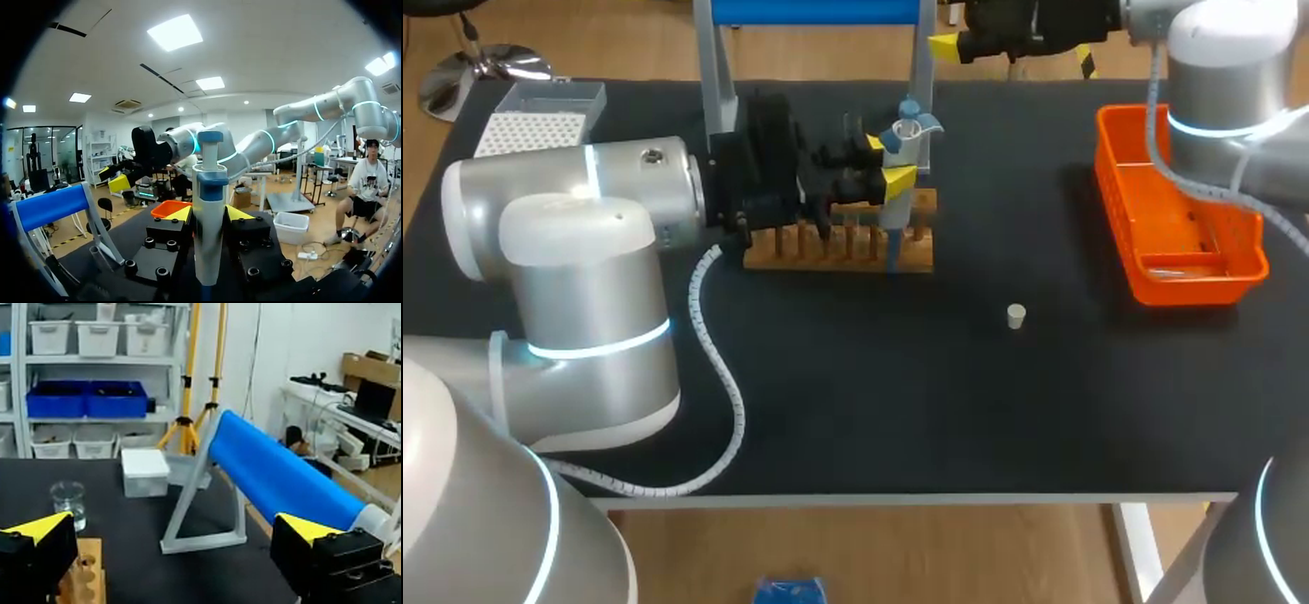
pixel (65, 373) camera range: 2.12 metres
depth reading for pixel (103, 584): 0.32 metres
distance camera to pixel (218, 480): 0.75 metres
pixel (158, 528)–pixel (40, 382) distance: 2.03 metres
measured distance pixel (337, 430) to pixel (218, 480): 2.58 metres
pixel (337, 430) depth (from camera): 2.84 metres
distance pixel (376, 487) to pixel (103, 584): 2.82 metres
